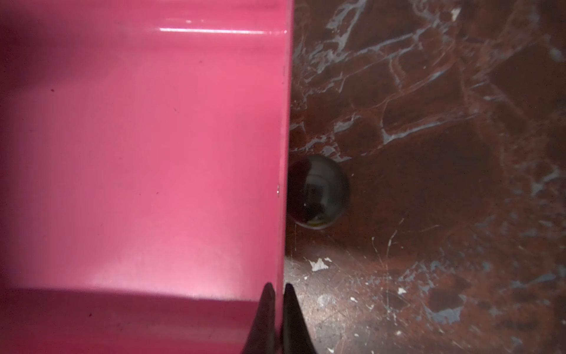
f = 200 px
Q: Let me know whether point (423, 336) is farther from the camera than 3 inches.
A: yes
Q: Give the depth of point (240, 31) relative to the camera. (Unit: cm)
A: 13.2
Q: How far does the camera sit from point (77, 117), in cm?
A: 13.5
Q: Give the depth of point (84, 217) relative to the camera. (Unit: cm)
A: 13.1
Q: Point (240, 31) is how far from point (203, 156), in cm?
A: 8.1
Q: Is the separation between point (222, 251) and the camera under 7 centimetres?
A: no
